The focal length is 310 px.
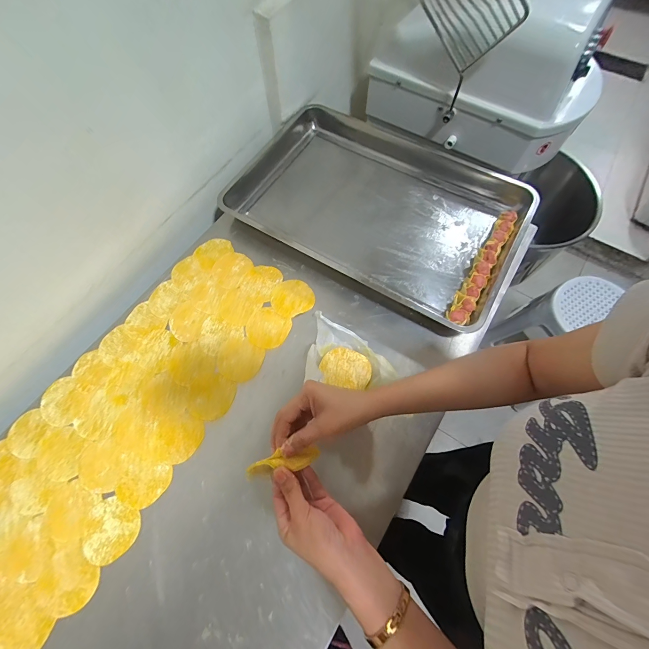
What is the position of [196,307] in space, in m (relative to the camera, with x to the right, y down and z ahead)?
(-0.252, -0.034, 0.611)

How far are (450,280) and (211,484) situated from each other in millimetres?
569

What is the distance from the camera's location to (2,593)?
17.29 inches

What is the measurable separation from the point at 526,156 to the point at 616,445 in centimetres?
81.0

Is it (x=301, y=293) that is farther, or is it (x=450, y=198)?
(x=450, y=198)

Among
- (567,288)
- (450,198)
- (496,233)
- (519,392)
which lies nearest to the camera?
(519,392)

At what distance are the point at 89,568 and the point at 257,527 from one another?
0.24 metres

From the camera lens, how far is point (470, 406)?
0.38 metres

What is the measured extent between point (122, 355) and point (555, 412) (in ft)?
2.11

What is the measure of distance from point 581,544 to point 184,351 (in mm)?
574

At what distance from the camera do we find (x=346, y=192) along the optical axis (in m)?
0.74

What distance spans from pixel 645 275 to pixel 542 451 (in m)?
1.79

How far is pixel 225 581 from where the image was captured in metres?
0.45

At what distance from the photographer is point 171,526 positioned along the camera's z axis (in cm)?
47.0

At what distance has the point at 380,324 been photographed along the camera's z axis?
594mm

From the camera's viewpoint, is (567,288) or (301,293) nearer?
(301,293)

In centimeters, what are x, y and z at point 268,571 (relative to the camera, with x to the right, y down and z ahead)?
(-8.1, 35.4, 44.7)

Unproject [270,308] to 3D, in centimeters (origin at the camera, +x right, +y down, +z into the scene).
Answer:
(-10.6, -3.1, 61.0)

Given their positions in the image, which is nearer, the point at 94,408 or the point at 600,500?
the point at 600,500

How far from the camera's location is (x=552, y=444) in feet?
0.71

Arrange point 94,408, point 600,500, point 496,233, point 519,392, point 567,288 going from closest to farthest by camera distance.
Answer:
1. point 600,500
2. point 519,392
3. point 94,408
4. point 496,233
5. point 567,288

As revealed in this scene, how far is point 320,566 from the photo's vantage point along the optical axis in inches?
11.91

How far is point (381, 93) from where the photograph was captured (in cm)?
82.4
